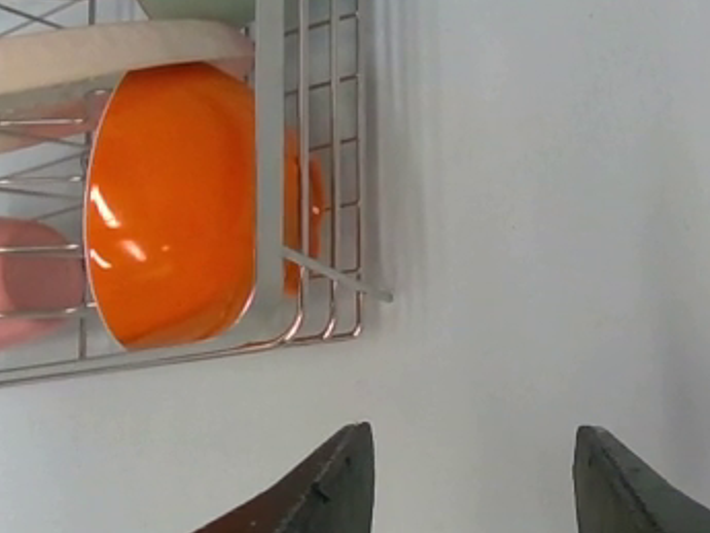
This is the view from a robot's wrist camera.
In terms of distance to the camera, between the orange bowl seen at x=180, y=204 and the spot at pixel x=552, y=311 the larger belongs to the spot at pixel x=552, y=311.
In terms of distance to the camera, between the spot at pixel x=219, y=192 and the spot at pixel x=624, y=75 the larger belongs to the spot at pixel x=624, y=75.
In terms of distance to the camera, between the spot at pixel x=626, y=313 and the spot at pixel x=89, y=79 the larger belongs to the spot at pixel x=626, y=313.
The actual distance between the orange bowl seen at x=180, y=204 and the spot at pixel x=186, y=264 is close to 0.02 meters.
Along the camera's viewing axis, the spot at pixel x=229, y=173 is 0.26 meters out.
